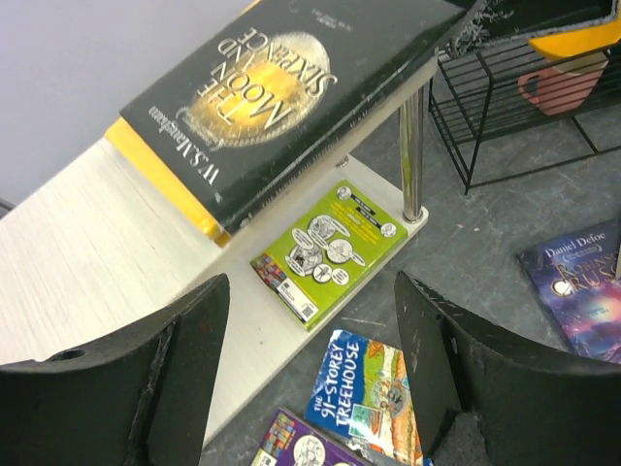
1. To get the cover located at x=313, y=266 onto the black-and-gold book located at x=253, y=107, is the required image direction down or up?
up
2. Which way does the black-and-gold book located at x=253, y=107 need to move relative to the camera to reach the cover located at x=313, y=266, farther or closer?
farther
